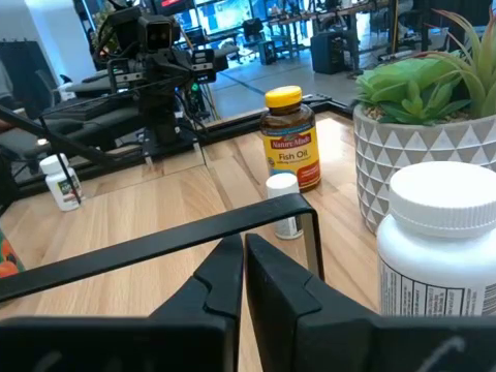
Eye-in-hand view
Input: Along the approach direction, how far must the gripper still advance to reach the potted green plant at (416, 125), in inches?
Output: 6.8 in.
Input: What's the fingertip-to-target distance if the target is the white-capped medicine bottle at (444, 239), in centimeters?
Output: 11.9 cm.
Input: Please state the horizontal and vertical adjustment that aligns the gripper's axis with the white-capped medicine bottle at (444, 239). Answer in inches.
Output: 4.1 in right / 1.0 in down.
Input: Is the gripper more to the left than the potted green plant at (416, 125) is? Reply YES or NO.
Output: YES.
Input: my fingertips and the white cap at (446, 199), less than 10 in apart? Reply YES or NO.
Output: YES.
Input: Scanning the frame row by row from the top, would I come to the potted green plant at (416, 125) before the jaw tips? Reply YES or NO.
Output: YES.
